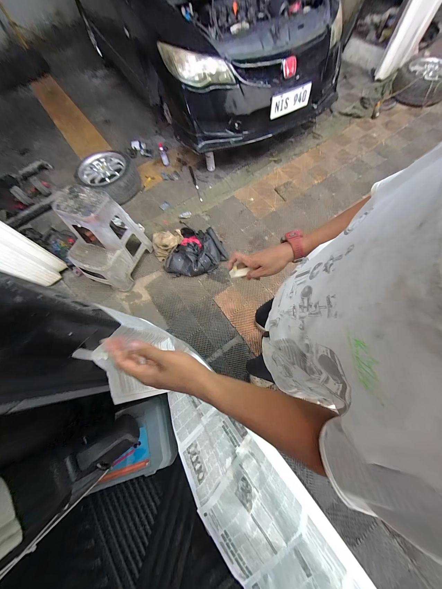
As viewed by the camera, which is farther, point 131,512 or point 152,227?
point 152,227

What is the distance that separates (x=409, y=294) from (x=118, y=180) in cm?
227.4

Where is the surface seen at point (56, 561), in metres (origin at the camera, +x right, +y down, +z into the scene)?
(-0.482, 0.782, 0.563)

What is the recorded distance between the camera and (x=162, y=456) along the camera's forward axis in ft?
1.86

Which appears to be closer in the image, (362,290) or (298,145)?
(362,290)

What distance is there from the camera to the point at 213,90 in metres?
1.41

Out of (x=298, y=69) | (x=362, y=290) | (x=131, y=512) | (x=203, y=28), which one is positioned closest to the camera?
(x=362, y=290)

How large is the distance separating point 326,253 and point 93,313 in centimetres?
42.4

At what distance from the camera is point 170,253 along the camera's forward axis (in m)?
1.63

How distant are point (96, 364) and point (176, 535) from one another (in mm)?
710

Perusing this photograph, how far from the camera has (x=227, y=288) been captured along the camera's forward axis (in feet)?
5.19

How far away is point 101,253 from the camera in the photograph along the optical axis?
1413mm

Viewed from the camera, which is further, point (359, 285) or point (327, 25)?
point (327, 25)

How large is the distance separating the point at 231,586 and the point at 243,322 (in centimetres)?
112.2

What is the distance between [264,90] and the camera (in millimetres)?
1446

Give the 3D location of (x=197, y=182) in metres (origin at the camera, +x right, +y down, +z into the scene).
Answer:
(-0.237, -1.157, 1.980)

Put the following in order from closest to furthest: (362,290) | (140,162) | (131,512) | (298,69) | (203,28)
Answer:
(362,290) < (131,512) < (203,28) < (298,69) < (140,162)

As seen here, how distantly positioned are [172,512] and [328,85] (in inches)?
118.85

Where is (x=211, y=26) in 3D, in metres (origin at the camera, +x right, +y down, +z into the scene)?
(-0.065, -1.892, 1.354)

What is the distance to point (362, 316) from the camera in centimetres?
21.6

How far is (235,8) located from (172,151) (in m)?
1.17

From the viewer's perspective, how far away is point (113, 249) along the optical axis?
1.36 meters

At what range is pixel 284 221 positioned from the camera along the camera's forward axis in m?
1.79
